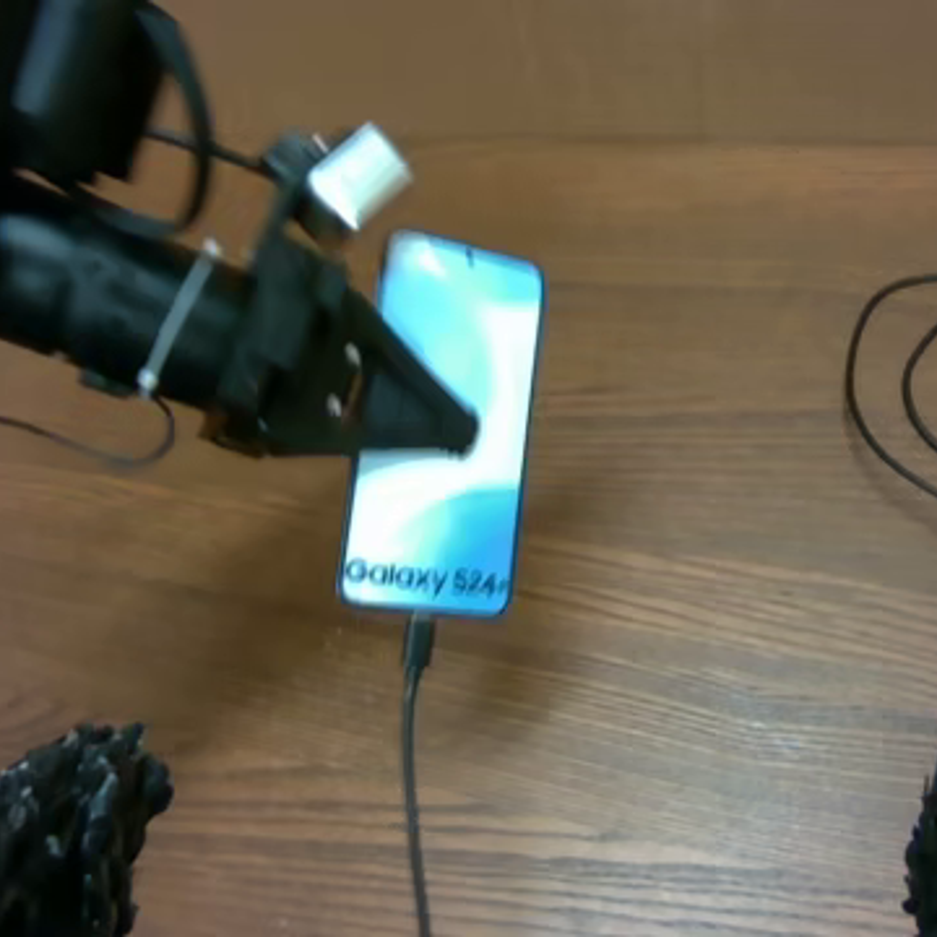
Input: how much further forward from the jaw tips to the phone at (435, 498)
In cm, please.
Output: 23.6
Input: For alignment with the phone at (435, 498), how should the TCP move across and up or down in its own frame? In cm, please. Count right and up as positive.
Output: (-4.5, -8.4)
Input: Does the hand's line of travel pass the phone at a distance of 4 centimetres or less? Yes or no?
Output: no
